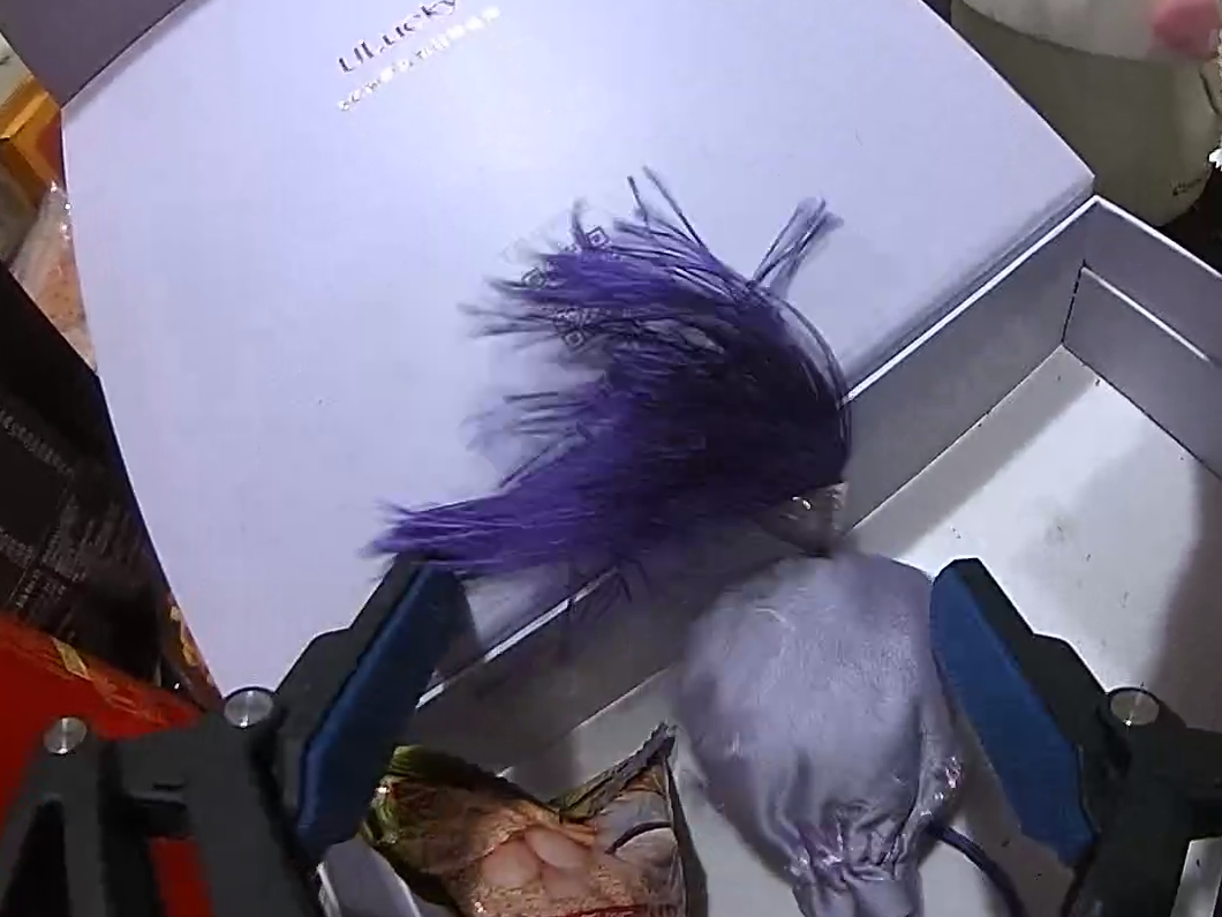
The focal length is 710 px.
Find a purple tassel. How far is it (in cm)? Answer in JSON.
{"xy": [702, 407], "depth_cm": 12.2}
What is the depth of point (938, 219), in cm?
13.6
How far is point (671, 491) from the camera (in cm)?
12.1
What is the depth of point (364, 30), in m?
0.152
